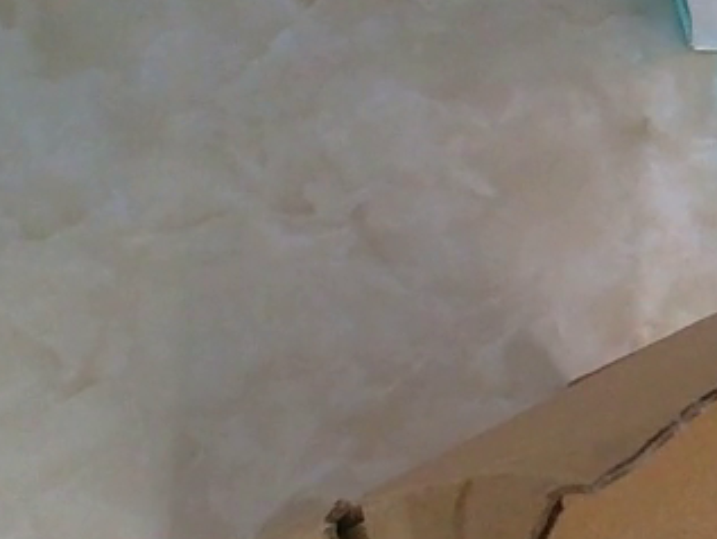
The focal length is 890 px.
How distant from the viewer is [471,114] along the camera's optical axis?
1.079 ft

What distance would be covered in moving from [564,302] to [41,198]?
176 mm

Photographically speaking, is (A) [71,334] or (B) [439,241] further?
(B) [439,241]

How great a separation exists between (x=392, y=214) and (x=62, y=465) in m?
0.130

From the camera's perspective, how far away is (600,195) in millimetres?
340

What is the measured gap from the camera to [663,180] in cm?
35.5

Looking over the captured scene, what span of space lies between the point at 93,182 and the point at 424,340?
0.113 m

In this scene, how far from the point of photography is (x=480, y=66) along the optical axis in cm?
33.6

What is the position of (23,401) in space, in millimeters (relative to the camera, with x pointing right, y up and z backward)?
(-90, -36, -249)

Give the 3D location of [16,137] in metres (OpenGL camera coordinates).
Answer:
(-0.096, 0.037, -0.269)

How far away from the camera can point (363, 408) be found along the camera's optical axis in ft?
0.925

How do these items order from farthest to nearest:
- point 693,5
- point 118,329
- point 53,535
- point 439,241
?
1. point 693,5
2. point 439,241
3. point 118,329
4. point 53,535

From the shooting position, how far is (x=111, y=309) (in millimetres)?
264

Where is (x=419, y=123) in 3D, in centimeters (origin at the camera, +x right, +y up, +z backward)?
(2.2, 5.1, -31.9)

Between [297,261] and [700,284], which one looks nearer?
[297,261]

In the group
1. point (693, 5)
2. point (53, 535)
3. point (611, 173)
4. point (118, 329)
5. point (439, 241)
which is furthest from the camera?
point (693, 5)

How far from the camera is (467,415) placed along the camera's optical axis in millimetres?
294

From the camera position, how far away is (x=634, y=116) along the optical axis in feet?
1.175

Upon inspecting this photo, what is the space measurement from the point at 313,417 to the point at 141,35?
0.130 meters

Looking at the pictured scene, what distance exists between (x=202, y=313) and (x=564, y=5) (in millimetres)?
197

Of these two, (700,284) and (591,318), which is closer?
(591,318)

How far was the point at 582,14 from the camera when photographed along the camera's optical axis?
0.363 metres
